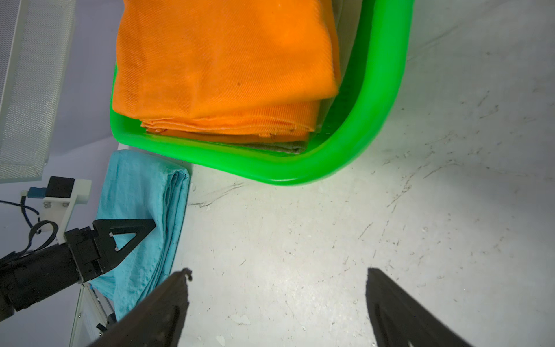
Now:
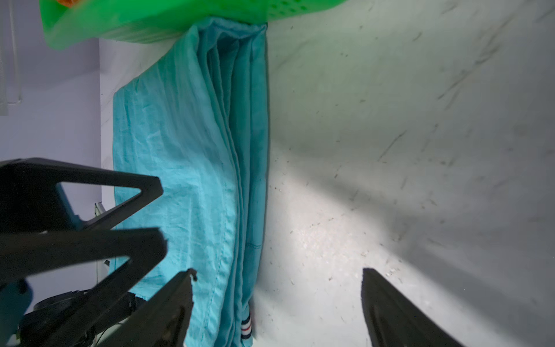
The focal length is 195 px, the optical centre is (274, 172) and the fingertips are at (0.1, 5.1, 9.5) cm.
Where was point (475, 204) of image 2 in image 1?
[412, 268]
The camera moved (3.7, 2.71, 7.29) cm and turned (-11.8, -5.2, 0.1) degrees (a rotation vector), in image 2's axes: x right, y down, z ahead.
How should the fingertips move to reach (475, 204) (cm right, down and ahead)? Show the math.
Match in image 1: (412, 268)
Lens distortion: small
With the camera's turn undone = (412, 268) rotated by (11.8, 5.2, -0.1) degrees = (428, 227)
Disparity in x = 428 − 475 = -47 px
Pixels from centre = 428 − 274 = 154 px
Depth = (focal length × move right − pixels from centre × move ahead) / disparity = (195 × 3.7 − 154 × 7.29) / (-47) = (721.5 − 1122.66) / (-47) = -401.16 / (-47) = 8.5 cm
Right of the camera = (x − centre x) × depth / focal length = (475 − 274) × 8.5 / 195 = 8.8 cm
Down from the camera = (y − centre y) × depth / focal length = (204 − 172) × 8.5 / 195 = 1.4 cm
From the fingertips = (right, down, depth) − fingertips = (8.8, 1.4, 8.5) − (0.1, 5.1, 9.5) = (8.7, -3.7, -1.0) cm
Between the fingers? no
